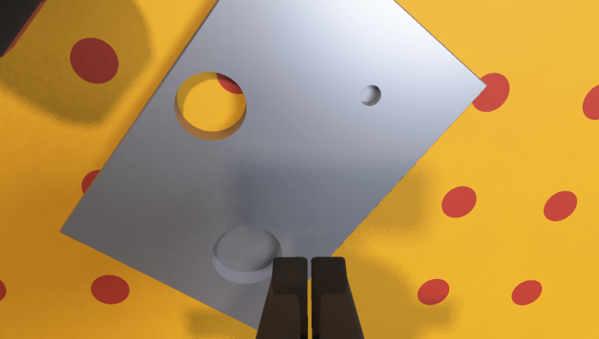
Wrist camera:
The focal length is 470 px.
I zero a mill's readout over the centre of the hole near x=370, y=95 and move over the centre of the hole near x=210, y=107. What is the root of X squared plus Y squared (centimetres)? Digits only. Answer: 5.3
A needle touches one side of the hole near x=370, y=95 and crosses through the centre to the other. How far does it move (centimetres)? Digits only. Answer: 0.7
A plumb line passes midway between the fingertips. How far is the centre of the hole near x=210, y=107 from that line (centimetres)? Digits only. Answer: 3.6
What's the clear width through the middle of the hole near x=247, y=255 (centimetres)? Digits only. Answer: 2.6
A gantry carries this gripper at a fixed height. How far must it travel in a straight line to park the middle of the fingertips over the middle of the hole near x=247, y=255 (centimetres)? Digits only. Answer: 3.6
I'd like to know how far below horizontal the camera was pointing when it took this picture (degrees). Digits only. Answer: 64
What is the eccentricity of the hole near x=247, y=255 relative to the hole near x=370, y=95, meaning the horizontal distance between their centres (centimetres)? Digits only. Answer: 7.5
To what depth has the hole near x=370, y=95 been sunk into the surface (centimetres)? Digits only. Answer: 0.4
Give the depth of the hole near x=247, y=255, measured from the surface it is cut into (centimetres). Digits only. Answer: 0.7
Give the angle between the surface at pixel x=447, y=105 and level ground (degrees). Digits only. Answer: 0
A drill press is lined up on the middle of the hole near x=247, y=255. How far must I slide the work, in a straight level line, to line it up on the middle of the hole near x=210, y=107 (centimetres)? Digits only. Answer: 5.9
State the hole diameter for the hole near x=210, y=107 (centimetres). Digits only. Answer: 2.3
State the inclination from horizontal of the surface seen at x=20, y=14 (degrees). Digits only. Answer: 82
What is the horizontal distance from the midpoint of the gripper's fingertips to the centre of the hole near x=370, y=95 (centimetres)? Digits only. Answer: 3.9
